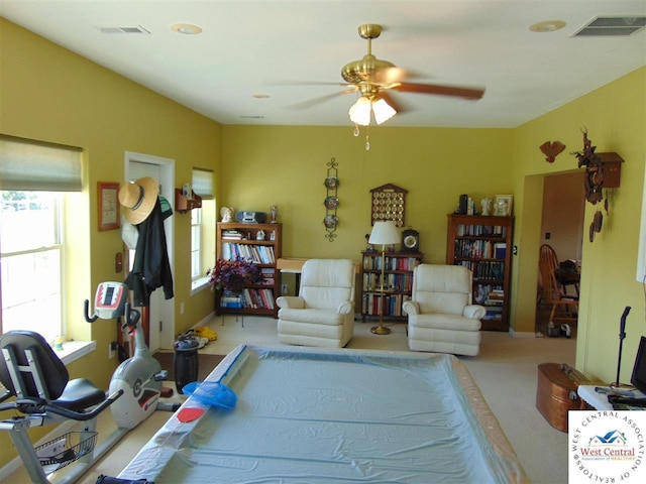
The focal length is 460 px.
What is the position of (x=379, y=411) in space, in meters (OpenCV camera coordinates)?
(0.27, 0.82, 2.21)

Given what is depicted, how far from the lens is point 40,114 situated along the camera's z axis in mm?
3010

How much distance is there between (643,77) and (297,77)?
8.39 ft

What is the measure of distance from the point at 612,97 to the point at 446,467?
3.36 meters

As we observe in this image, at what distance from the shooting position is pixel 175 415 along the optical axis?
2.07 metres

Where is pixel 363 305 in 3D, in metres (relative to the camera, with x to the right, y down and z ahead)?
(0.57, 0.88, 6.41)

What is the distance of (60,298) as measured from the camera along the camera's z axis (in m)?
3.53

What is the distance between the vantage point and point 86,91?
3479 millimetres

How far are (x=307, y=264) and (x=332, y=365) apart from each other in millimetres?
2931

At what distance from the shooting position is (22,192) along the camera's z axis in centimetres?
310

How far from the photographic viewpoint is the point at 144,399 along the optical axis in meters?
3.41

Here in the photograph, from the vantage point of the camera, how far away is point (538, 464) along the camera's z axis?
3020 mm

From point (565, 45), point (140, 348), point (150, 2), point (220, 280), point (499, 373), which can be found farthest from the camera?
point (220, 280)

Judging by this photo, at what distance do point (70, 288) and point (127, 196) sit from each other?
0.84 meters

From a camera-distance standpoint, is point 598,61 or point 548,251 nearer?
point 598,61

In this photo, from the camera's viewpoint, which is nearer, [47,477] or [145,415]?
[47,477]

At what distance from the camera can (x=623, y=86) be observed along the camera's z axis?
353 cm

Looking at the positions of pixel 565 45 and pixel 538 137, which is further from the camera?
pixel 538 137

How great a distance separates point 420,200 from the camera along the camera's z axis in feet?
21.3

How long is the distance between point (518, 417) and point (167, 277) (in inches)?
124

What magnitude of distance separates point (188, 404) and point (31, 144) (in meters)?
2.03

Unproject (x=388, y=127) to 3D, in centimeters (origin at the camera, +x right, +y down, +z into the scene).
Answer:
(91, -161, 645)

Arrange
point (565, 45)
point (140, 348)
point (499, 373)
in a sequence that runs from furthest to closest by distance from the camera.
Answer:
1. point (499, 373)
2. point (140, 348)
3. point (565, 45)
